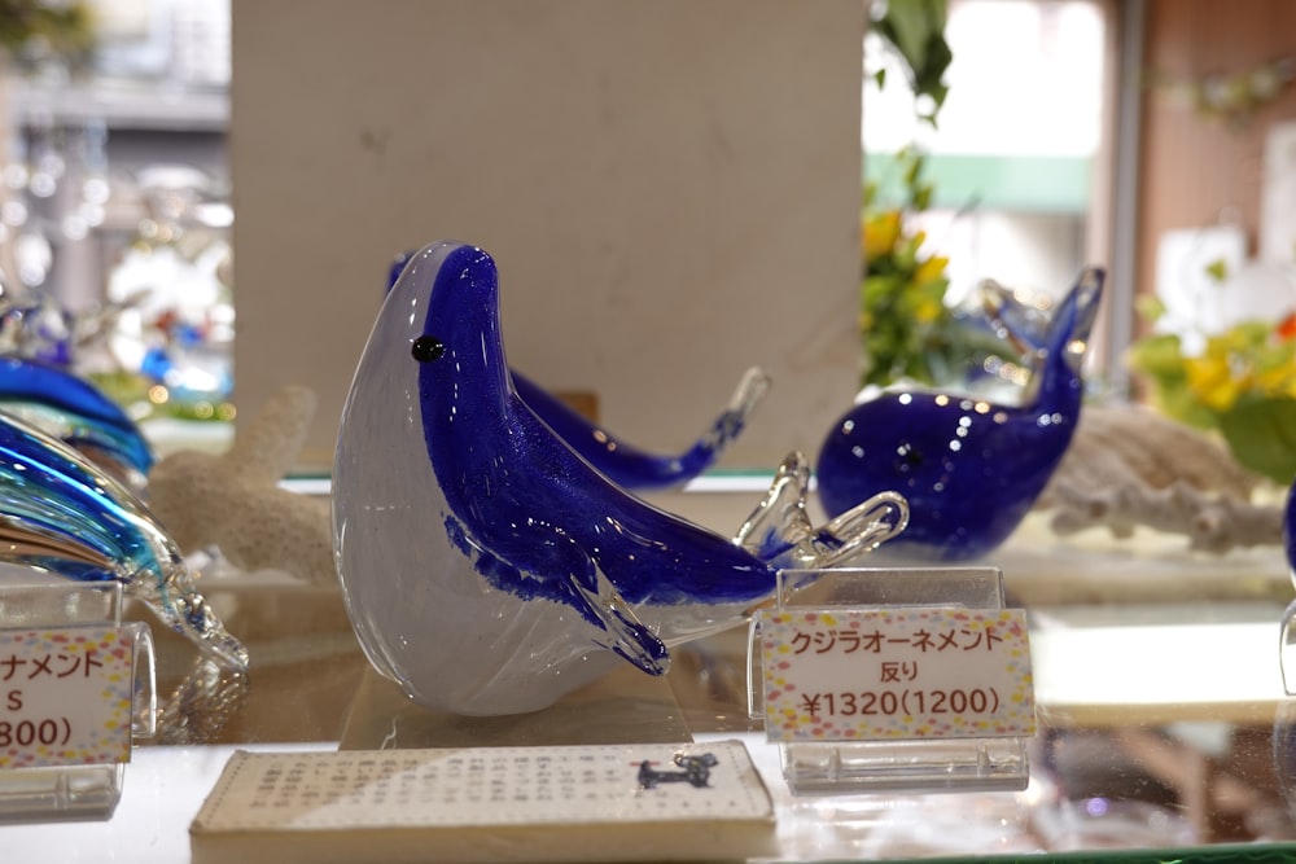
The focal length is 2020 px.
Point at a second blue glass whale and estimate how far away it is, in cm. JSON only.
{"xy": [964, 447], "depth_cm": 47.0}
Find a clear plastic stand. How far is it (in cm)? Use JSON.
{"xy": [901, 700], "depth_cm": 34.7}
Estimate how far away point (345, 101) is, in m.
0.54
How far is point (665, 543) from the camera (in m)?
0.37
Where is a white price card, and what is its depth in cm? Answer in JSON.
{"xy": [897, 674], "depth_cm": 34.8}
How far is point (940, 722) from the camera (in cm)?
34.7
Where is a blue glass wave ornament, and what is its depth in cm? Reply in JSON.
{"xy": [524, 522], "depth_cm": 35.4}
